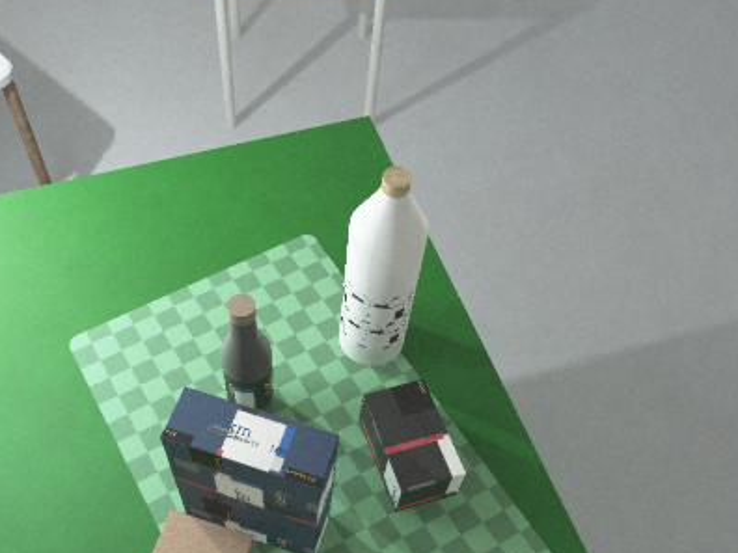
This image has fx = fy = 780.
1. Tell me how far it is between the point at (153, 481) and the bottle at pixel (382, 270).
38.2 centimetres.
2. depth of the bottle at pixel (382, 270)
88.6 centimetres.
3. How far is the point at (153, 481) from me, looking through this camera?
92.4 centimetres.
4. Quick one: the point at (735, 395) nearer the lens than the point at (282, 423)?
No.
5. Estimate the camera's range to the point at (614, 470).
166.9 centimetres.
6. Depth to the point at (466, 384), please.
104.9 centimetres.
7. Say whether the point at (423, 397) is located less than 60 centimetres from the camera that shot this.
No.
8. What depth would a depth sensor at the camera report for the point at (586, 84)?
240.0 centimetres.
